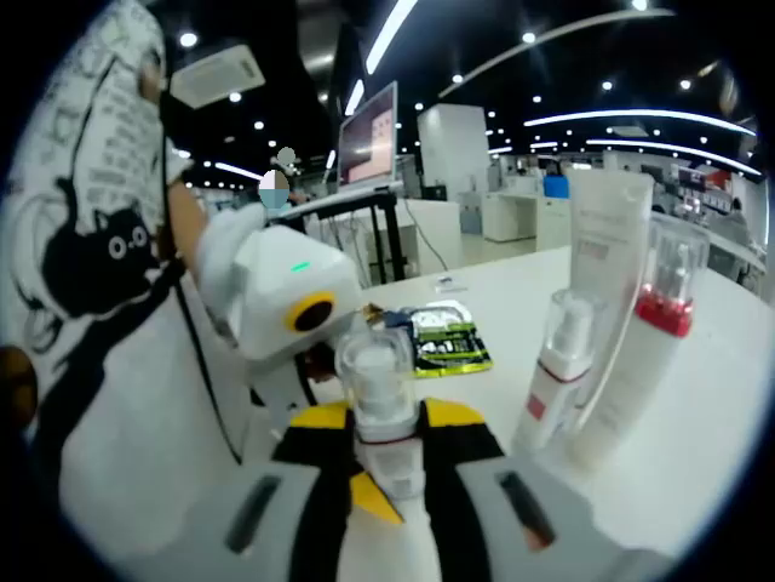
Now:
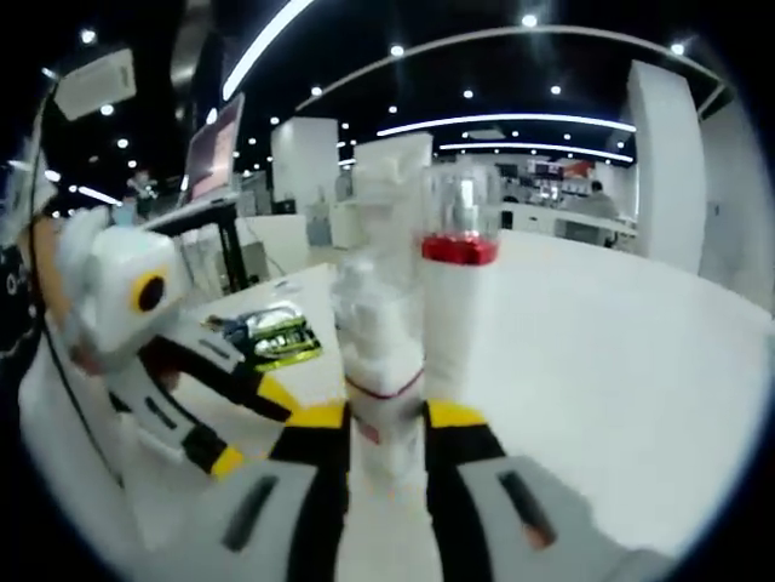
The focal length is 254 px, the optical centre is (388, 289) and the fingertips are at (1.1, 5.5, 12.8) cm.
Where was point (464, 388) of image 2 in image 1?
[625, 441]
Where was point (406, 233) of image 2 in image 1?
[620, 281]
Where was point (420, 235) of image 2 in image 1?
[635, 291]
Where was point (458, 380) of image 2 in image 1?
[623, 433]
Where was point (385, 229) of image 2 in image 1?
[600, 271]
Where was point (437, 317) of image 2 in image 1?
[629, 374]
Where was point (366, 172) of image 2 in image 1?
[585, 204]
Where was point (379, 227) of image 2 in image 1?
[594, 267]
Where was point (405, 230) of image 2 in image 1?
[619, 278]
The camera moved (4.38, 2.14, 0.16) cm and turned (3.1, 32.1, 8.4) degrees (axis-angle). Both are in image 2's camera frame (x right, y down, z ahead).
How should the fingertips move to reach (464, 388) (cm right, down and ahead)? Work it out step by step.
Same point in image 1: (625, 441)
Lens distortion: too large to triangulate
Depth ≈ 14.2 cm
Right of the camera ≈ 4.7 cm
Down from the camera ≈ 6.0 cm
Offset = (right, down, depth) - fingertips = (4.7, 6.0, 14.2) - (1.1, 5.5, 12.8) = (3.6, 0.5, 1.4) cm
Would closing now pinch that exact spot? maybe
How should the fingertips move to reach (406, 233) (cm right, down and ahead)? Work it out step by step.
Same point in image 1: (620, 281)
Lens distortion: too large to triangulate
Depth ≈ 14.5 cm
Right of the camera = (x - centre x) * depth / focal length = (406 - 388) * 14.5 / 254 = 1.0 cm
Down from the camera = (y - centre y) * depth / focal length = (233 - 289) * 14.5 / 254 = -3.2 cm
Offset = (right, down, depth) - fingertips = (1.0, -3.2, 14.5) - (1.1, 5.5, 12.8) = (-0.1, -8.7, 1.7) cm
Would closing now pinch that exact spot? no
